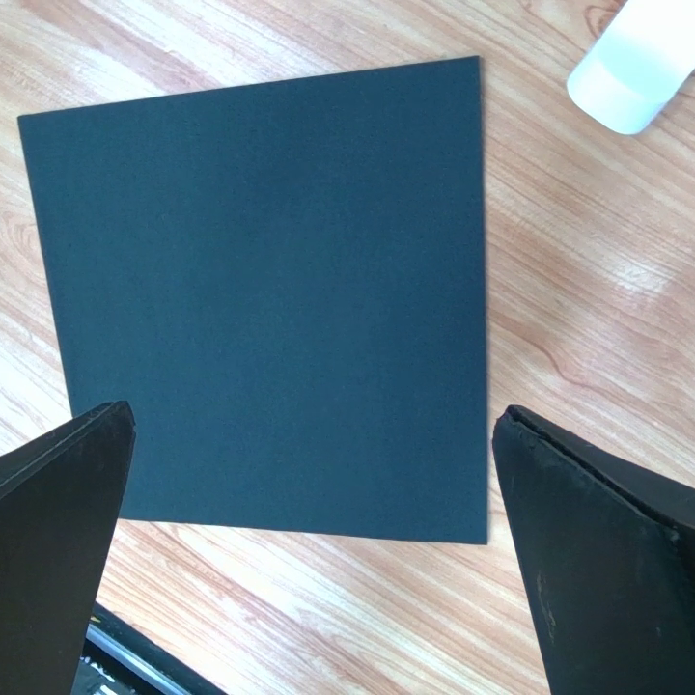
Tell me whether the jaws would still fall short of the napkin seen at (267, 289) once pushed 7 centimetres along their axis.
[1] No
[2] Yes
2
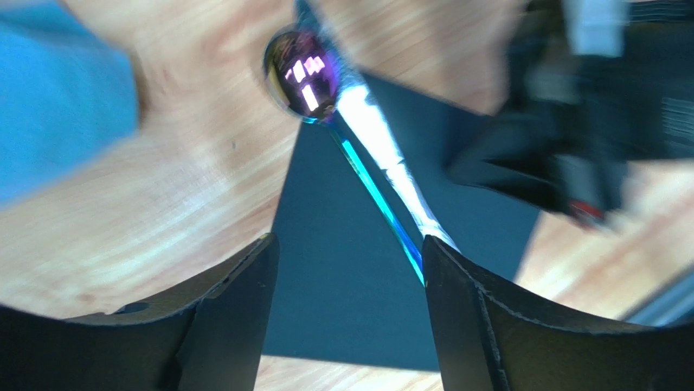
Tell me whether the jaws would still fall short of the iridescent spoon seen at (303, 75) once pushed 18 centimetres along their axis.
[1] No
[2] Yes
1
